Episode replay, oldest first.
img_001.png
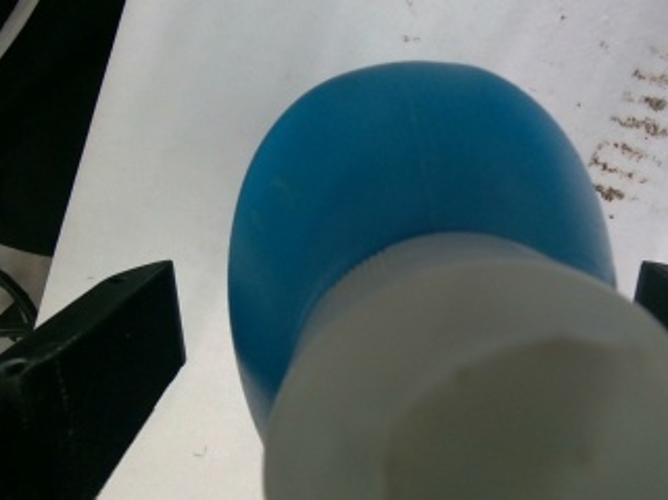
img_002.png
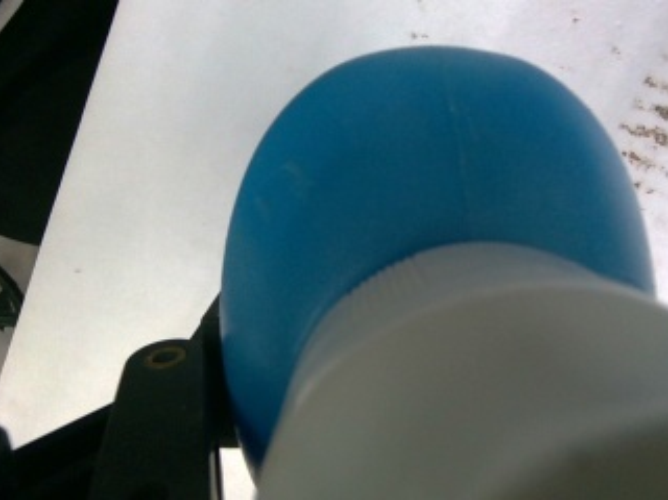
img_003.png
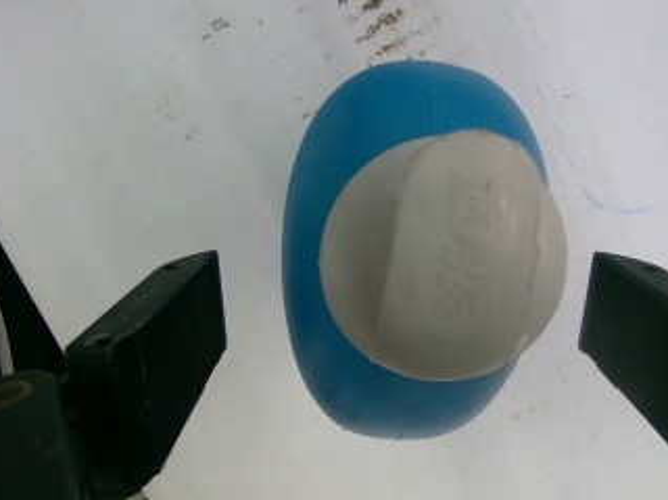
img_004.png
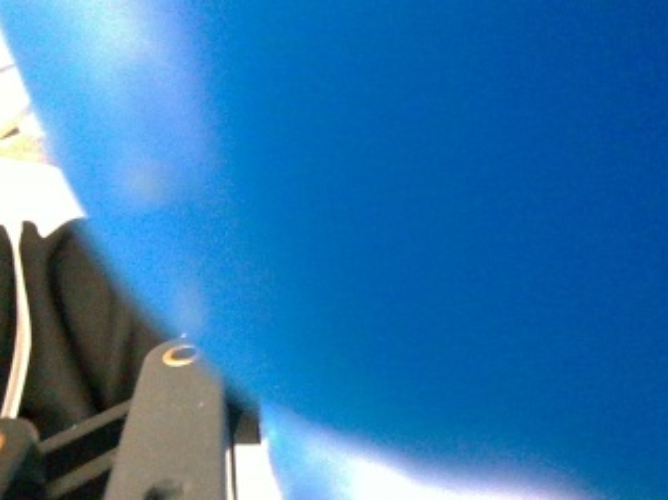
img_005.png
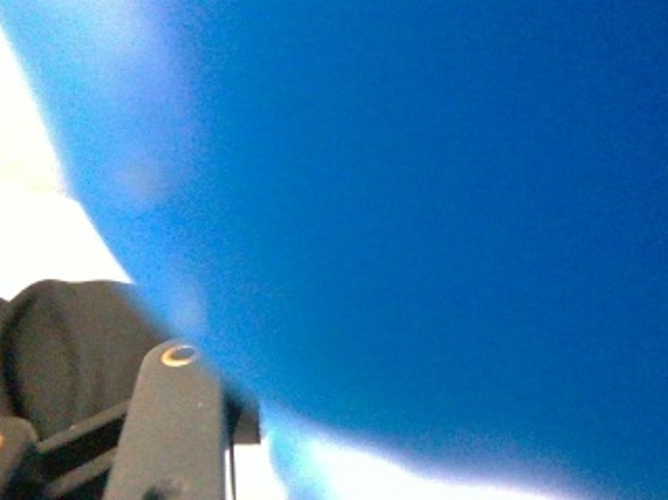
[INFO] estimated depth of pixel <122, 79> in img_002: 20.2 centimeters.
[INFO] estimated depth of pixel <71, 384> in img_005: 30.0 centimeters.
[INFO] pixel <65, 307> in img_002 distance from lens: 22.4 centimeters.
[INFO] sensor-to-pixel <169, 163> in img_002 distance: 20.9 centimeters.
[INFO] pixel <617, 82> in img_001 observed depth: 19.9 centimeters.
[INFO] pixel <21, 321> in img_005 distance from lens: 32.2 centimeters.
